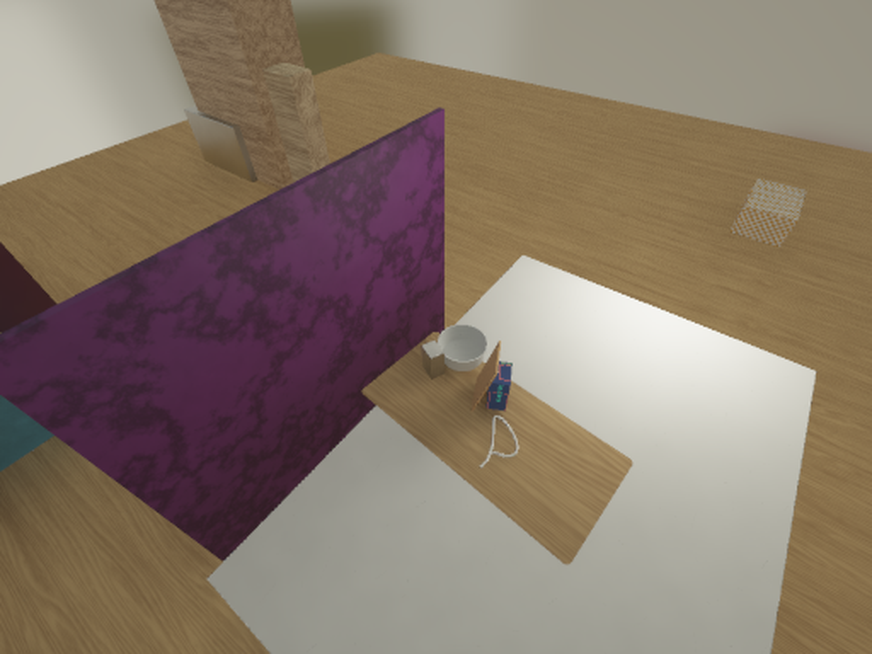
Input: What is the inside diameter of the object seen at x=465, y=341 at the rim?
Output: 11.6 centimetres
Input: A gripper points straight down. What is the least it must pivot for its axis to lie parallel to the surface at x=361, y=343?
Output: 0°
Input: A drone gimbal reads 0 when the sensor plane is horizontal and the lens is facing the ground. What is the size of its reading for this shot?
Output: 44°
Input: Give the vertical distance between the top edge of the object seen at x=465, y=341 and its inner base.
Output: 4.5 centimetres
